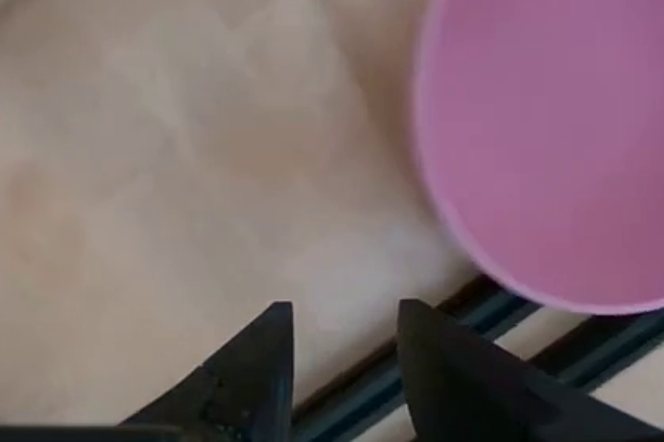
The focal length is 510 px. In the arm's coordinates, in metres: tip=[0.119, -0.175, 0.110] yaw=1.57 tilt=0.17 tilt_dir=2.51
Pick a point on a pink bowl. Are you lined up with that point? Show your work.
Pink bowl: at (606, 78)
Where the gripper would land: (291, 214)
Gap right in the picture ~ 0.140 m
Gap up in the picture ~ 0.060 m
Picture right, in the arm's axes = (cos(yaw), sin(yaw)) = (cos(1.57), sin(1.57)) = (0.001, 1.000)
Picture up, in the arm's axes = (-sin(yaw), cos(yaw)) = (-1.000, 0.001)
Move = gap right * picture right + gap up * picture up = 0.140 * (0.001, 1.000) + 0.060 * (-1.000, 0.001) = (-0.060, 0.140) m
New position = tip + move = (0.119, -0.175) + (-0.060, 0.140) = (0.059, -0.035) m
Distance to move = sqrt((-0.060)**2 + 0.140**2) = 0.152 m
Lined up (within 0.02 m)? 0.152 >= 0.02, so no
